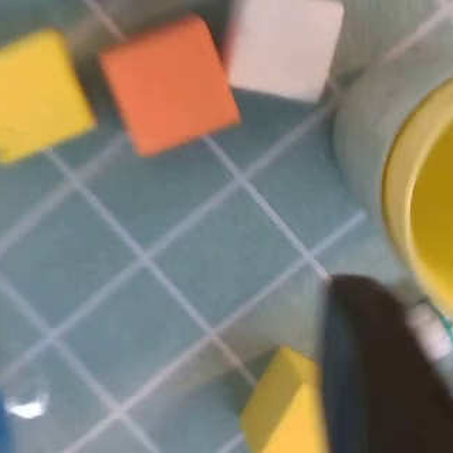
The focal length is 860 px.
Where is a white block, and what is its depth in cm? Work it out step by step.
Pixel: (283, 33)
Endpoints: (229, 32), (334, 52)
Apparent size = √((334 − 229)² + (52 − 32)²) = 107 px
Actual size ≈ 3.5 cm
Distance from the camera = focal length × actual size / apparent size = 860 × 3.5 / 107 = 28.1 cm
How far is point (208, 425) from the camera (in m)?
0.34
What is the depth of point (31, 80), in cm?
28.5
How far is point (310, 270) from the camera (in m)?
0.33
